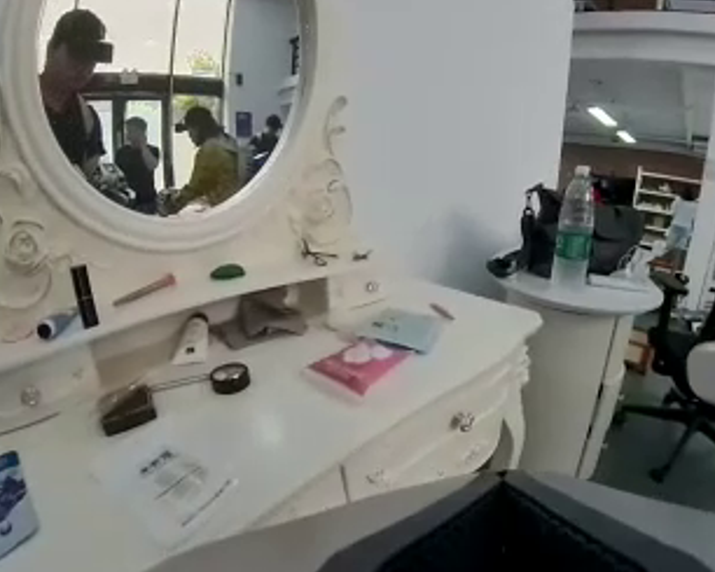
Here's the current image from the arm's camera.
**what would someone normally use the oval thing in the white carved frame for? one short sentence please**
it's a mirror, used for looking at your reflection.

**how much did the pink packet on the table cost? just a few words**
can't tell from the photo

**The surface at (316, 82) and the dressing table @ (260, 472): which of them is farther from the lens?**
the surface at (316, 82)

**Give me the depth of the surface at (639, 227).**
870 mm

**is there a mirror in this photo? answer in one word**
yes

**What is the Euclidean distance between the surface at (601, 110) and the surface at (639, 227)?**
4234 mm

